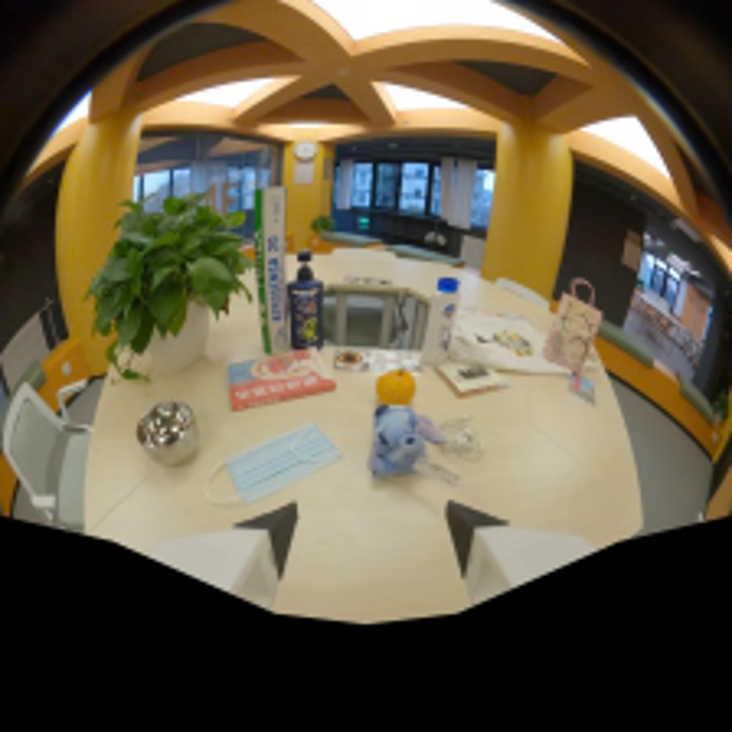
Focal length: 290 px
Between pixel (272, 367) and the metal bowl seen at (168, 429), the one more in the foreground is the metal bowl seen at (168, 429).
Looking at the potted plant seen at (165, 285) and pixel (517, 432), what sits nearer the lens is the potted plant seen at (165, 285).
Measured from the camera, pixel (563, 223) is 200.6 centimetres away.
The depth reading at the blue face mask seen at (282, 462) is 40.9 centimetres.
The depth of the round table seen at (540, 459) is 43.1 centimetres.
